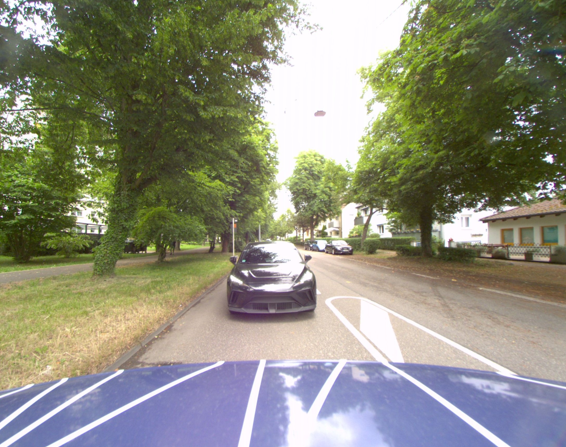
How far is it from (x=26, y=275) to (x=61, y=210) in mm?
7435

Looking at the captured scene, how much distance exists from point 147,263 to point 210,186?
243 inches

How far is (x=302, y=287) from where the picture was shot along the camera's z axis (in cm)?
431

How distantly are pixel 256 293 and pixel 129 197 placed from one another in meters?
4.96

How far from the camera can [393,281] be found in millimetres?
8986

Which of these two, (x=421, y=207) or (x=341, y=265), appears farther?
(x=421, y=207)

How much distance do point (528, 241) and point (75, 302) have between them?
23.9m

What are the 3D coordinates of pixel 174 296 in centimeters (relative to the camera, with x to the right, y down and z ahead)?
(-286, 190, 588)

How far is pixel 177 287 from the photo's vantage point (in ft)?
22.8

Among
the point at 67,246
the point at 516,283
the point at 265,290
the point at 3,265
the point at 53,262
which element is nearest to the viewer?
the point at 265,290

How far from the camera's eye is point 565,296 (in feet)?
22.9

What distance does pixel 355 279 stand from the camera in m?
9.34

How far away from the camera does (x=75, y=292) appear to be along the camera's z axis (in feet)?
19.3

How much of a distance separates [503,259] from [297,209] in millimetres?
30796

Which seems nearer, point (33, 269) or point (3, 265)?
point (33, 269)

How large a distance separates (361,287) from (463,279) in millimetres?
4497

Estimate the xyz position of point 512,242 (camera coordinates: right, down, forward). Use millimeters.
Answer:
(15702, 1420, 17755)

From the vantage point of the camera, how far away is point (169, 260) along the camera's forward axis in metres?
16.1

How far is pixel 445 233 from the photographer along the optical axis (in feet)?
76.4

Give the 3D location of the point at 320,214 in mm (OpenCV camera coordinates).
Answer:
(6548, -1449, 43801)

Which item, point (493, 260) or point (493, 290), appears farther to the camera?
point (493, 260)

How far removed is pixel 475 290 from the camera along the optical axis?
746 centimetres

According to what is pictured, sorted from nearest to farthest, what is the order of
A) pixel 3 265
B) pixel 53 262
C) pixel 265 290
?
pixel 265 290
pixel 3 265
pixel 53 262
